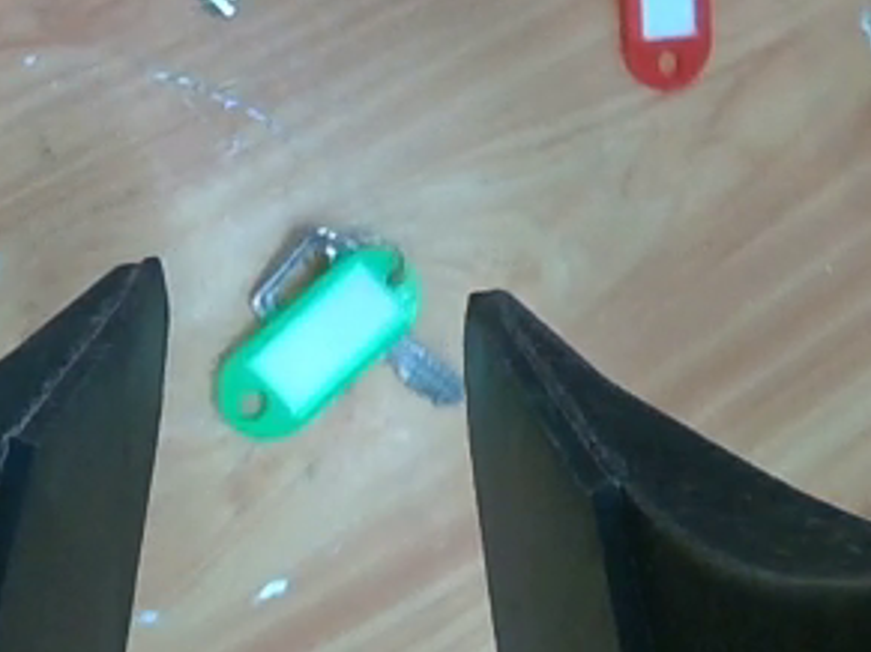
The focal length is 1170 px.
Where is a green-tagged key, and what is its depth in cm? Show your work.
Location: (351, 312)
Edges: (230, 422), (406, 265)
Size in pixels = sqrt((406 - 230)^2 + (422 - 265)^2) = 236 px
Real size ≈ 4.8 cm
Depth = focal length * real size / size in pixels = 1170 * 4.8 / 236 = 23.8 cm
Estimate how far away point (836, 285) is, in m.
0.283
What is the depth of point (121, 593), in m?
0.122
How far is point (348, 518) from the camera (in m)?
0.248
